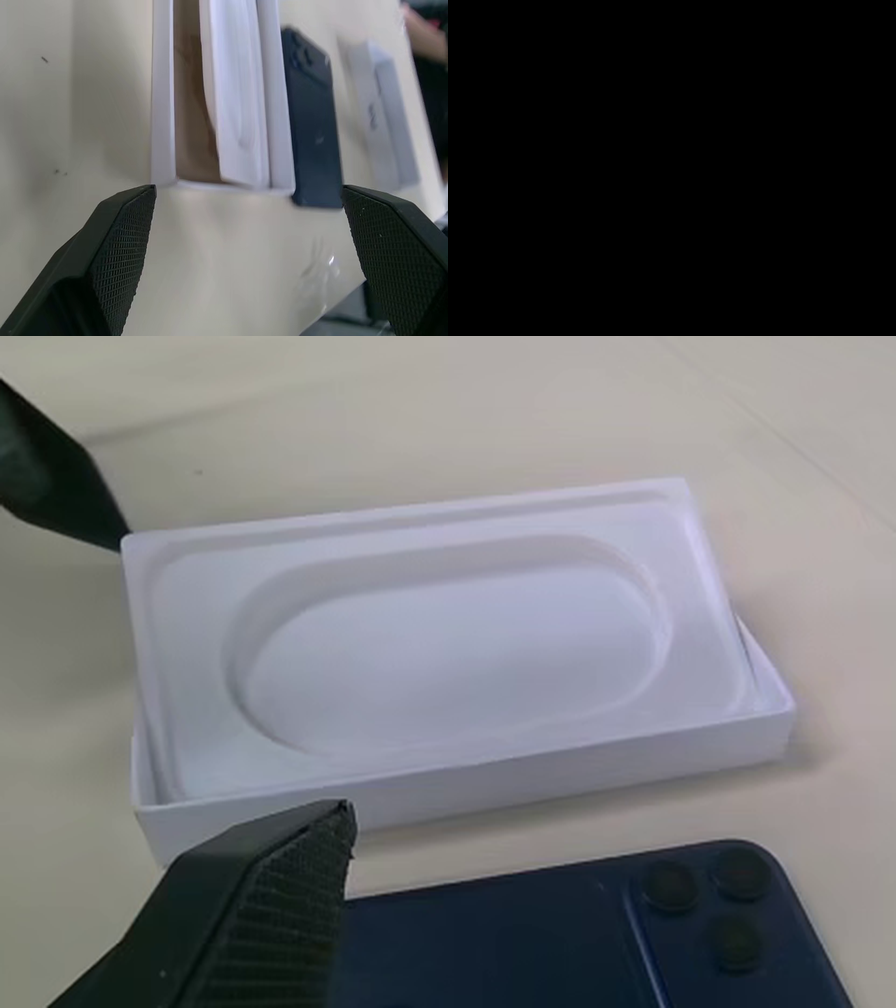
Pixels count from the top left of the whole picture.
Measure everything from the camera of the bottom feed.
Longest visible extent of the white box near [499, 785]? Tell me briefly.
About 6.6 in, I think.

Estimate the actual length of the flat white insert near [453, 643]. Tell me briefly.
Somewhere around 6.6 in.

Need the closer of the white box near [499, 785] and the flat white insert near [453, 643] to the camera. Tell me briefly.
The white box is nearer.

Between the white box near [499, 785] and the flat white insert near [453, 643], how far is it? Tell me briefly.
That's roughly 2.3 in.

